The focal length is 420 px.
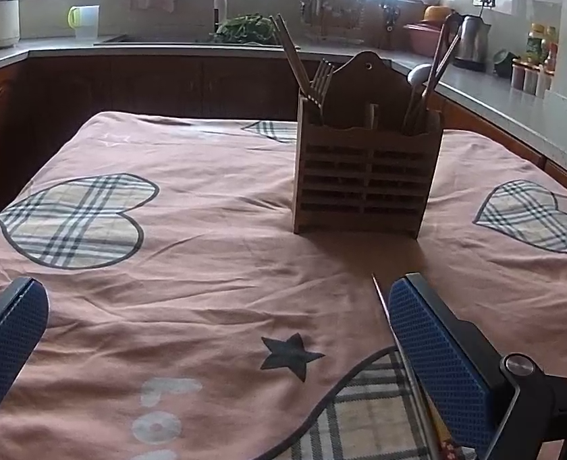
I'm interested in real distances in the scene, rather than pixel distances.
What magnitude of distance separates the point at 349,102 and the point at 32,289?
391mm

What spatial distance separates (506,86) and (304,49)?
0.764 meters

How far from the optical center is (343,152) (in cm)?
39.7

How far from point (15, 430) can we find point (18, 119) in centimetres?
149.5

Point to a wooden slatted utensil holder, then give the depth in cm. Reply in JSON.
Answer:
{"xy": [366, 154], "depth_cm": 39.9}

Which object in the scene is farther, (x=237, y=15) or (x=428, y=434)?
(x=237, y=15)

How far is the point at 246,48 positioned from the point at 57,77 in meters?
0.742

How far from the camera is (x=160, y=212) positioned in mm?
435

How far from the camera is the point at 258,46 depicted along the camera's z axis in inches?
56.74

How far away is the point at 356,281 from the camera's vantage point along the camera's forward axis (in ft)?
1.218

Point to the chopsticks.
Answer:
(420,404)

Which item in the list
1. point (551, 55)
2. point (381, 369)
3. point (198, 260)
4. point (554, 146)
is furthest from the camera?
point (551, 55)

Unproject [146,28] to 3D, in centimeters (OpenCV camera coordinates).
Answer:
(-64.4, -96.4, 175.8)

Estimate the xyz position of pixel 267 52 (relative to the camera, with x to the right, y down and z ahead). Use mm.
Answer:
(-45, -627, 1385)

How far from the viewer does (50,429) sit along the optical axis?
0.201m

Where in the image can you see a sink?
(167,40)

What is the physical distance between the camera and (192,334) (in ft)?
0.942

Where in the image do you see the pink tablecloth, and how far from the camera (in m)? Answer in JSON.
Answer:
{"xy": [208, 255], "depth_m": 0.378}

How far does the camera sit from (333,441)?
0.756 feet

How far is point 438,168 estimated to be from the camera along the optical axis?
0.624m
